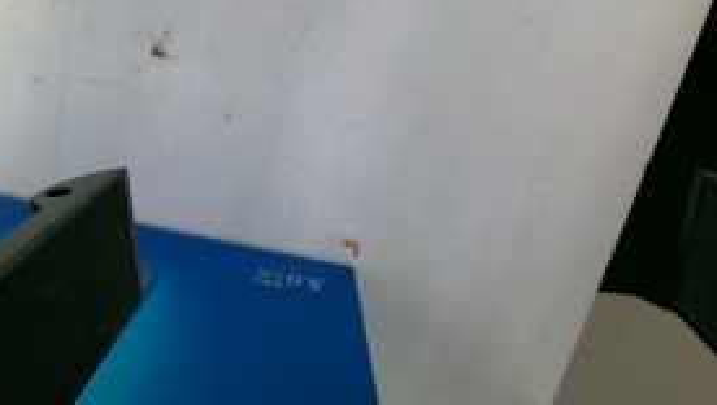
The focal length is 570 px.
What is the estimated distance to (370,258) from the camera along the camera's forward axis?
30.4cm

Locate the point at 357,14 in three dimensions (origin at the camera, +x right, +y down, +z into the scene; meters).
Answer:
(-0.001, -0.089, 0.262)

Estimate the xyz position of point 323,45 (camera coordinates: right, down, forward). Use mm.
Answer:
(-17, -75, 265)

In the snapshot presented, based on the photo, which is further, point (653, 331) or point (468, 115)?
point (653, 331)

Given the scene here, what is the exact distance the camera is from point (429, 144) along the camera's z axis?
287mm

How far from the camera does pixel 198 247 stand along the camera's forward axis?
0.275m

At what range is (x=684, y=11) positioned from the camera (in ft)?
0.911

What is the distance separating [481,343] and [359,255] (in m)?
0.092

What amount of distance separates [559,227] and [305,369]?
0.172m

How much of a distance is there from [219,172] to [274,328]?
0.091 meters

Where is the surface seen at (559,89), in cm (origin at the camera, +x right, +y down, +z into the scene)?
(10.2, -5.8, 28.4)

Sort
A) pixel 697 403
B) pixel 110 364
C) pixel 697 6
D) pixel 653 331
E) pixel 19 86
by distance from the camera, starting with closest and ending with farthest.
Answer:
pixel 110 364, pixel 19 86, pixel 697 6, pixel 653 331, pixel 697 403

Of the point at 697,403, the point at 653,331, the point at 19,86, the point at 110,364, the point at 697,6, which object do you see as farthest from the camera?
the point at 697,403

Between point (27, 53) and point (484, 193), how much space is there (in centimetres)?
23.1

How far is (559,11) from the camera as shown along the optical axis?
0.271m

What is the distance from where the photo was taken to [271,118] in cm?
27.4

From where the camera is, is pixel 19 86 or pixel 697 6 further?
pixel 697 6

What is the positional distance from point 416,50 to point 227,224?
0.423 feet

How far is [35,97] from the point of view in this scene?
0.259 meters

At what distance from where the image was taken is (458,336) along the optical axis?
12.83 inches

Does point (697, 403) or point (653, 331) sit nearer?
point (653, 331)

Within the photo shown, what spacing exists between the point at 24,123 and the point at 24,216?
4.5 cm

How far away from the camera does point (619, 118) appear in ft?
0.962
